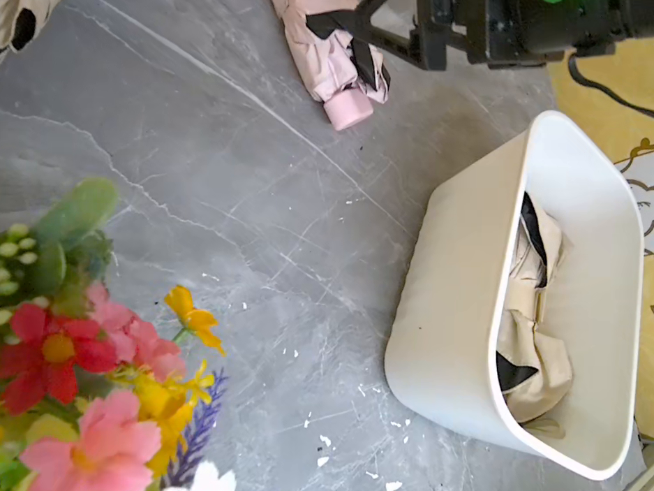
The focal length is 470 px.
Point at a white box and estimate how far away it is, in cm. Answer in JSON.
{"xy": [442, 343], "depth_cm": 33.2}
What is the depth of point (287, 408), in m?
0.348
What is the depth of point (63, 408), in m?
0.132
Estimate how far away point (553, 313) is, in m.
0.445
